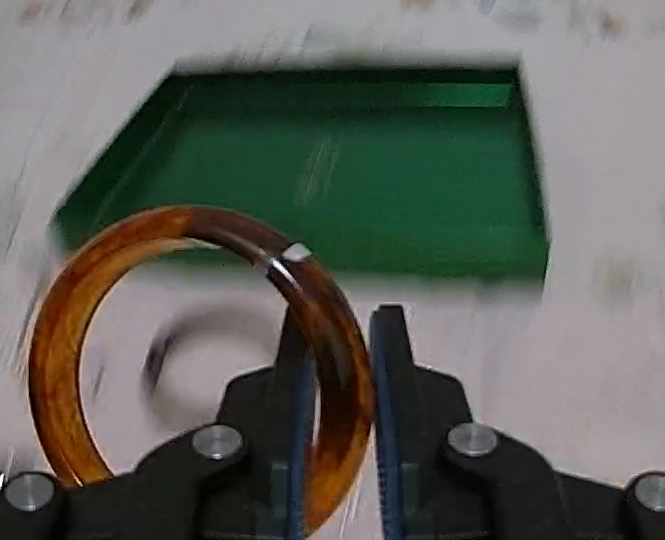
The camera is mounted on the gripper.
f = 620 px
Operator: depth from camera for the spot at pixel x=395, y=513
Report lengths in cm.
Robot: 8 centimeters
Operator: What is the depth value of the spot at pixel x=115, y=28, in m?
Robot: 0.66 meters
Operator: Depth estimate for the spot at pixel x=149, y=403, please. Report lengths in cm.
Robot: 30 centimeters
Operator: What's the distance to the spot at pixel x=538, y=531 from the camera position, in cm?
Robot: 7 centimeters
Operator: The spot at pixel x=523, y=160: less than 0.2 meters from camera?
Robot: No
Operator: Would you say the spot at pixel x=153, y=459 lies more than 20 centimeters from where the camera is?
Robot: No
